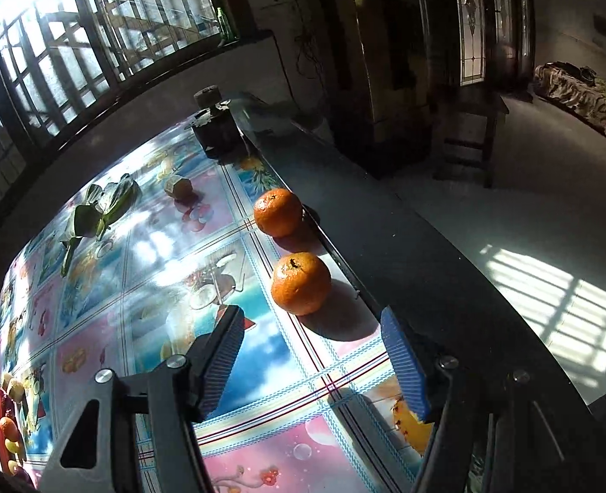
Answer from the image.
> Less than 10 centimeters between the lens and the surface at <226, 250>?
No.
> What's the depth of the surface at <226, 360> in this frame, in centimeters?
8.8 centimeters from the camera.
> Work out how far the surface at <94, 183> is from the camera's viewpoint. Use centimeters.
Approximately 39.6 centimeters.
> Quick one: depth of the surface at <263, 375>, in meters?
Roughly 0.142 meters.
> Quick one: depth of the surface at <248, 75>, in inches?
It's roughly 42.4 inches from the lens.
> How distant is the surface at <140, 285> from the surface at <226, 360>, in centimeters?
18.1 centimeters or so.
